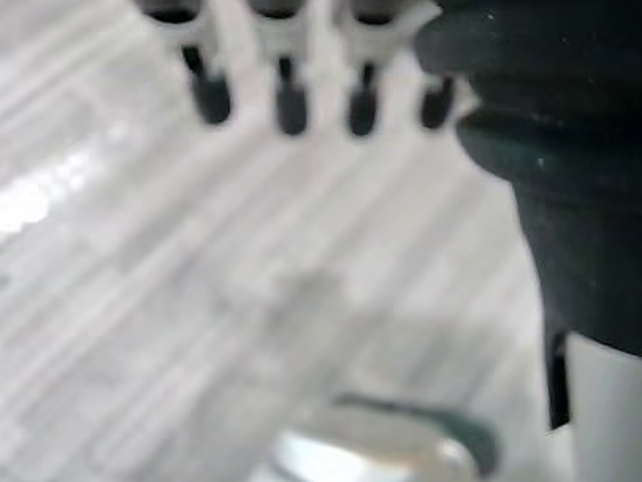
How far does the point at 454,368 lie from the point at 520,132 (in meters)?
0.49

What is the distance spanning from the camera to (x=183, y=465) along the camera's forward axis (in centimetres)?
45.5

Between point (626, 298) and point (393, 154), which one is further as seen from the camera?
point (393, 154)

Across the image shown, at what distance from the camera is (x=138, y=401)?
0.47 meters

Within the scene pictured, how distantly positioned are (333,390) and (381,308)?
10.1 cm

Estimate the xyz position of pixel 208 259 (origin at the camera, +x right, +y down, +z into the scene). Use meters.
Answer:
(-0.125, 0.020, 0.526)

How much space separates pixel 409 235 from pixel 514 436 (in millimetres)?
230

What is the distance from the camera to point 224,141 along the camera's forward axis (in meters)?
0.58

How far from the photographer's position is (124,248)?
0.52 metres

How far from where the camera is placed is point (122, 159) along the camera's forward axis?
1.850 ft

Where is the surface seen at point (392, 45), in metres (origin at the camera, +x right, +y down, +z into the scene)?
(0.017, -0.047, 0.113)

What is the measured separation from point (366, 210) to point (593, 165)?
51.3 centimetres

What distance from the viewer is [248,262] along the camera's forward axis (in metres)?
0.53

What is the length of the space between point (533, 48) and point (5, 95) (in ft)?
2.31

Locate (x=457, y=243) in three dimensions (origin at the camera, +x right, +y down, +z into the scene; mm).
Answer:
(158, 3, 554)

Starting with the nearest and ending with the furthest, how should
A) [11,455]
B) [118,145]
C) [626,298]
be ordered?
[626,298], [11,455], [118,145]

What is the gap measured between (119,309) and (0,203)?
19.6cm

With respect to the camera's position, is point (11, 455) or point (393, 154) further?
point (393, 154)

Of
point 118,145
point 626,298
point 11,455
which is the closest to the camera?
point 626,298

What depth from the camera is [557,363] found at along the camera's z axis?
0.07m

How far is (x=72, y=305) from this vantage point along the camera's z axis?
49.8 cm

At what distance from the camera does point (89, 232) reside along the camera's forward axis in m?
0.53

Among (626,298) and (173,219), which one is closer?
(626,298)
